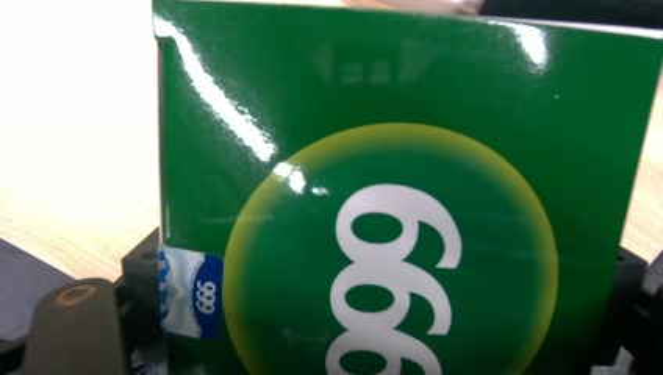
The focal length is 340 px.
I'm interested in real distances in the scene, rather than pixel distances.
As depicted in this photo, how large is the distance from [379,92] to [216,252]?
1.31 inches

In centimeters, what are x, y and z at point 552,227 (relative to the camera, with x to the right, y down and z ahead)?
(3.2, 0.6, 4.9)

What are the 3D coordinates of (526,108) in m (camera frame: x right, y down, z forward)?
(0.026, -0.010, 0.045)

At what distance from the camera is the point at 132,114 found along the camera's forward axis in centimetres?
14.4

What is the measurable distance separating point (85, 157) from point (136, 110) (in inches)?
1.23

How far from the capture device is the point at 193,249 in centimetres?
5.2

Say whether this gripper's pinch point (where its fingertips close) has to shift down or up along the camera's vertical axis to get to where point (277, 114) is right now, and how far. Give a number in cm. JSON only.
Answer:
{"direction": "up", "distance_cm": 1.6}

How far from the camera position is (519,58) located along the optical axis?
0.044 metres

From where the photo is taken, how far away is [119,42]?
13.9 centimetres

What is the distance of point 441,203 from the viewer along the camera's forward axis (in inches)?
1.88

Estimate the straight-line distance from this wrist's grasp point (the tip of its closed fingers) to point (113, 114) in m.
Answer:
0.113

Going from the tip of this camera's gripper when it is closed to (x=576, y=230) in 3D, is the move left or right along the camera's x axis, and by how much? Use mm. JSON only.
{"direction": "right", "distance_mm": 27}

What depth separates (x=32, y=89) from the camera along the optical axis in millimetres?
142

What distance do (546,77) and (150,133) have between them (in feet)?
0.481

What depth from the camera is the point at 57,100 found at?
142 millimetres

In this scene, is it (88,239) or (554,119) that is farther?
(88,239)

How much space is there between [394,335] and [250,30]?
0.049m

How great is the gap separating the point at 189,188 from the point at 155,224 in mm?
118

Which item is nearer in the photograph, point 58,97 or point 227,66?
point 227,66

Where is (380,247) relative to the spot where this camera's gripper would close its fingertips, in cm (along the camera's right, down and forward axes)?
(-0.2, 0.2, -6.3)

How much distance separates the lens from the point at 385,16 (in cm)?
4.3

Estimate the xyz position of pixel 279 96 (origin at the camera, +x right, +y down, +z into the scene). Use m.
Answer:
(-0.007, -0.012, 0.046)

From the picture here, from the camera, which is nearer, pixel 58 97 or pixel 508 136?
pixel 508 136

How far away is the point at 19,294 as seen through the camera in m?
0.159

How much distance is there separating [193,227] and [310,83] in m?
0.027
